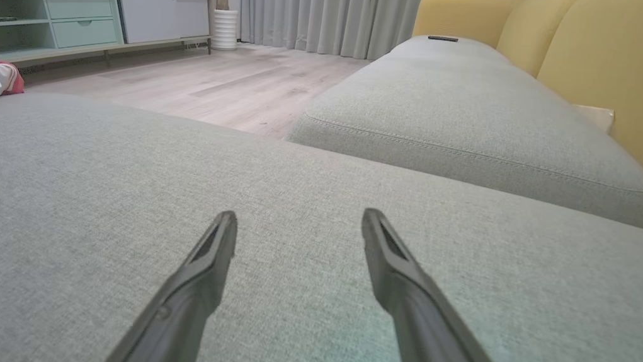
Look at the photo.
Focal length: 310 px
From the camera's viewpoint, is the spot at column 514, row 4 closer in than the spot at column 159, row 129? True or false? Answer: False
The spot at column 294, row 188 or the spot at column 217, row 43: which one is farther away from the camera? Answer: The spot at column 217, row 43
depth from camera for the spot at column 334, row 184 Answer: 22.9 cm
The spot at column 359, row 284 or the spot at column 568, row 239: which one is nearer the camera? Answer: The spot at column 359, row 284
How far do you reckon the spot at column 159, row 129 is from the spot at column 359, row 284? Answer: 25.8 cm
